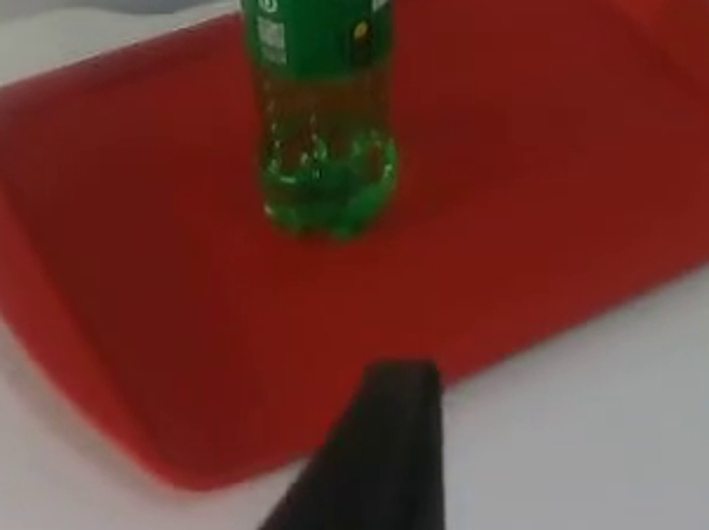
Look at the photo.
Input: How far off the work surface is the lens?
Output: About 446 millimetres
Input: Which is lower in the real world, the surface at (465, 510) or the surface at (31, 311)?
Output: The surface at (465, 510)
